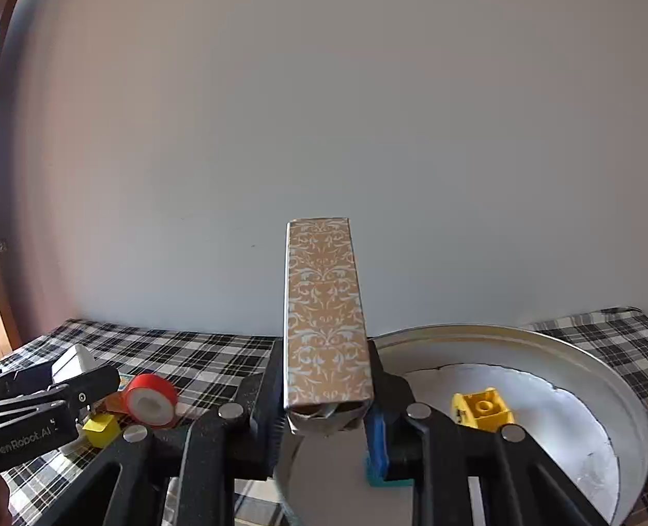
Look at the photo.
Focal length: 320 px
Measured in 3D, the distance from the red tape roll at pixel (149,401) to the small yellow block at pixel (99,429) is 6.1 cm.
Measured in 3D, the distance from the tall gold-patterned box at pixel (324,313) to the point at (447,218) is 32.4 cm.
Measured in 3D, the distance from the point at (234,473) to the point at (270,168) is 38.5 cm.
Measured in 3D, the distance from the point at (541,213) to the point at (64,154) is 86.0 cm.
